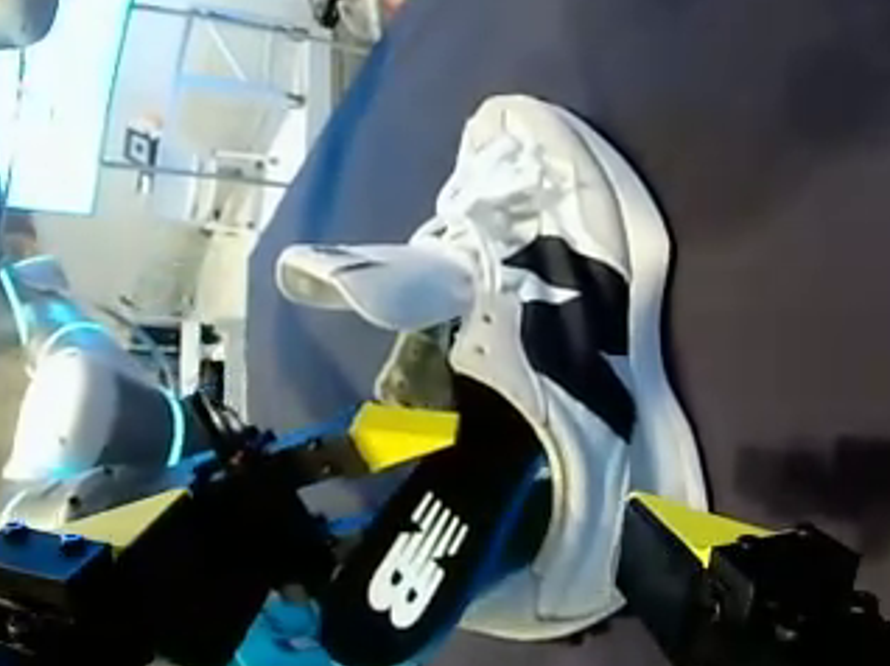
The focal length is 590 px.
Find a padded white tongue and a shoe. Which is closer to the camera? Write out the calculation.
Padded white tongue: pixel (407, 286), depth ~ 22.7 cm
Shoe: pixel (544, 250), depth ~ 26.3 cm
Comparison: 22.7 < 26.3
Closer to the camera: padded white tongue
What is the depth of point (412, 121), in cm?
54.4
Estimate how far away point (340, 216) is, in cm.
70.0
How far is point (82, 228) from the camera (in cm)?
453.9
